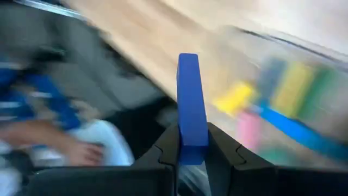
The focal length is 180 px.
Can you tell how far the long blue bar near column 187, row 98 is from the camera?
around 10.7 cm

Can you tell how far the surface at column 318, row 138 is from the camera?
around 25.2 cm

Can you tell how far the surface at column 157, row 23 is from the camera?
around 40.6 cm

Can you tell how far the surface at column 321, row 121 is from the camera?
around 25.4 cm

